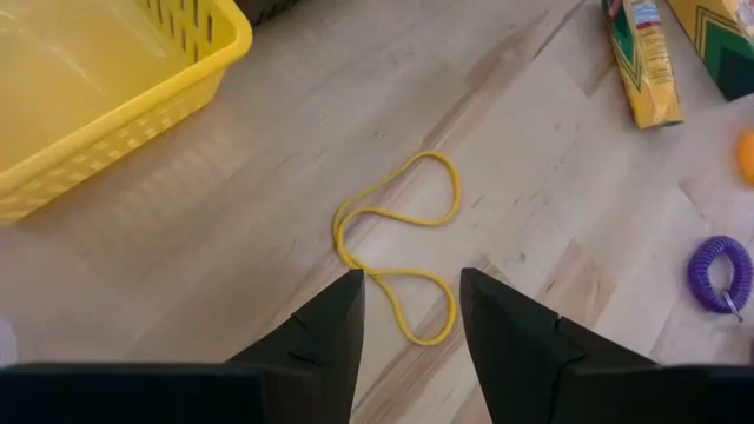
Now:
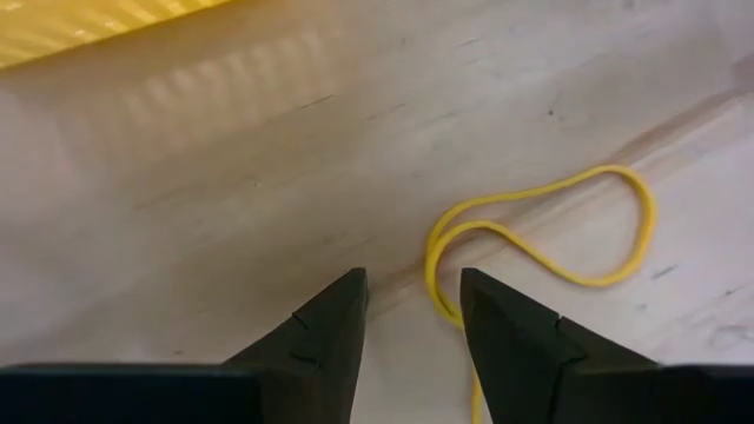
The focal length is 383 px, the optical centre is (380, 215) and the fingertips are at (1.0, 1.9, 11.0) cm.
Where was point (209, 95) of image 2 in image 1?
[165, 191]
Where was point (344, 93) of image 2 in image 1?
[252, 161]
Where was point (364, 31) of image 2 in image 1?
[252, 122]
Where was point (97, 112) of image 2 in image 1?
[96, 223]
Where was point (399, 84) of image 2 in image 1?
[284, 144]
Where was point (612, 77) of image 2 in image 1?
[402, 104]
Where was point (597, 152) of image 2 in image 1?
[411, 148]
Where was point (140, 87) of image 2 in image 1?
[120, 199]
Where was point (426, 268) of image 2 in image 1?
[338, 248]
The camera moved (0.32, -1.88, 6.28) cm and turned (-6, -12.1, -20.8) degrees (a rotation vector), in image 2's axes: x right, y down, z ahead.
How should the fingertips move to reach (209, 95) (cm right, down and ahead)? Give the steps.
In image 1: (165, 191)
Lens distortion: small
Without the rotation = (165, 191) rotated by (6, 12.1, 20.8) degrees = (284, 98)
Disparity in x = 284 − 209 = 75 px
Pixels from centre = 284 − 380 = -96 px
Depth = (focal length × move right − pixels from centre × move ahead) ÷ disparity = (383 × 0.32 − (-96) × 6.28) ÷ 75 = (122.56 − (-602.88)) ÷ 75 = 725.44 ÷ 75 = 9.7 cm
Right of the camera = (x − centre x) × depth ÷ focal length = (209 − 380) × 9.7 ÷ 383 = -4.3 cm
Down from the camera = (y − centre y) × depth ÷ focal length = (95 − 215) × 9.7 ÷ 383 = -3.0 cm
From the fingertips = (right, down, depth) − fingertips = (-4.3, -3.0, 9.7) − (1.0, 1.9, 11.0) = (-5.3, -4.9, -1.3) cm
Between the fingers? no
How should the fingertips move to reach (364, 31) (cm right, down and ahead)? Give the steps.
In image 1: (252, 122)
Lens distortion: small
Without the rotation = (252, 122) rotated by (6, 12.1, 20.8) degrees = (380, 58)
Disparity in y = 58 − 31 = 27 px
Pixels from centre = 58 − 215 = -157 px
Depth = (focal length × move down − pixels from centre × move ahead) ÷ disparity = (383 × (-1.88) − (-157) × 6.28) ÷ 27 = (-720.04 − (-985.96)) ÷ 27 = 265.92 ÷ 27 = 9.8 cm
Right of the camera = (x − centre x) × depth ÷ focal length = (364 − 380) × 9.8 ÷ 383 = -0.4 cm
Down from the camera = (y − centre y) × depth ÷ focal length = (31 − 215) × 9.8 ÷ 383 = -4.7 cm
From the fingertips = (right, down, depth) − fingertips = (-0.4, -4.7, 9.8) − (1.0, 1.9, 11.0) = (-1.4, -6.6, -1.2) cm
Between the fingers? no
